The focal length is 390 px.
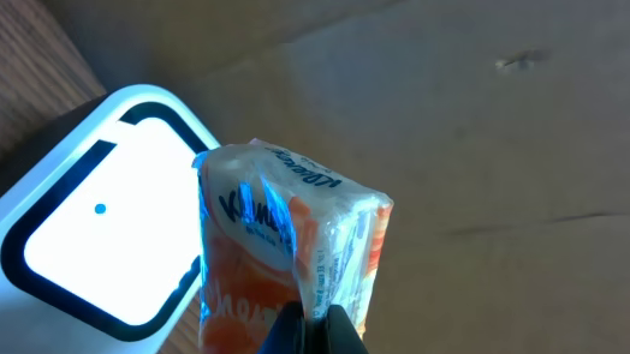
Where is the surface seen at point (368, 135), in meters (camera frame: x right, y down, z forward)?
(0.030, -0.023, 0.216)

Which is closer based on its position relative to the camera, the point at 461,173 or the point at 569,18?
the point at 569,18

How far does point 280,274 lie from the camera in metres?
0.10

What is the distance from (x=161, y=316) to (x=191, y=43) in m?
0.14

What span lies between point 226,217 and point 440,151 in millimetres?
141

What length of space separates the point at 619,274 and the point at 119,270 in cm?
26.3

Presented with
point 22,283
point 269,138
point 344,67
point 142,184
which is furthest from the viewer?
point 269,138

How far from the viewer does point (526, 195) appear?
21.0 cm

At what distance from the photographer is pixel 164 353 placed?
0.24 m

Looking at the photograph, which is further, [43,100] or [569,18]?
[43,100]

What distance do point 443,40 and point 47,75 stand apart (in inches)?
8.10

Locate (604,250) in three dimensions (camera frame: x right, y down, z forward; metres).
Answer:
(0.163, 0.041, 0.216)

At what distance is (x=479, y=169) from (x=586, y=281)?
0.338 feet

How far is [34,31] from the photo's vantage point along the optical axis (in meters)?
0.21

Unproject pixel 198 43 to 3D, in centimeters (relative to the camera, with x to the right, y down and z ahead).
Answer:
(-6.3, -7.3, 21.3)

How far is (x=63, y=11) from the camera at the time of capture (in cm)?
22.3

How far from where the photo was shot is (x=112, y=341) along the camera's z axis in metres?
0.15

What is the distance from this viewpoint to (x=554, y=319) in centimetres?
25.6

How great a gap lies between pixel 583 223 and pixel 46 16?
1.042ft

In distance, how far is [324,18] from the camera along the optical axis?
0.614ft

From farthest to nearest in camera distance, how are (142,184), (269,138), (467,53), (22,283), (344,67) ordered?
(269,138), (344,67), (467,53), (142,184), (22,283)

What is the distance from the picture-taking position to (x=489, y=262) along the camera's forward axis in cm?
24.3

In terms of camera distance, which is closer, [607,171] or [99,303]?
[99,303]
